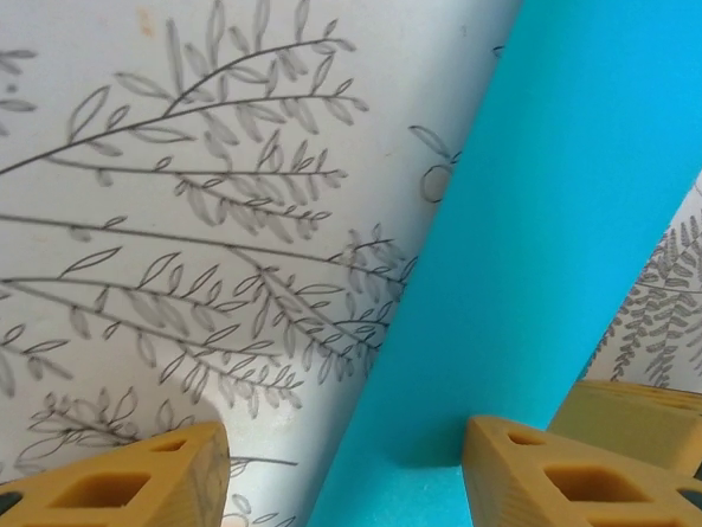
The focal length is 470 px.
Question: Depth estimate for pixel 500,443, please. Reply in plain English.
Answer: The distance from the camera to pixel 500,443 comes out to 3.1 in.

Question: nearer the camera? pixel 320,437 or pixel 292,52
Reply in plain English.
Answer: In this photo, of pixel 320,437 and pixel 292,52, the one closer to the camera is pixel 292,52.

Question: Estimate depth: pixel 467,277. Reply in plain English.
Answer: Judging by eye, pixel 467,277 is 3.8 in from the camera.

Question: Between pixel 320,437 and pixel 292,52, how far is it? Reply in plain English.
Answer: The actual distance between pixel 292,52 and pixel 320,437 is close to 3.1 in.

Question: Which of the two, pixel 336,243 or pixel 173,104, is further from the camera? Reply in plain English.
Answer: Of pixel 336,243 and pixel 173,104, the more distant from the viewpoint is pixel 336,243.

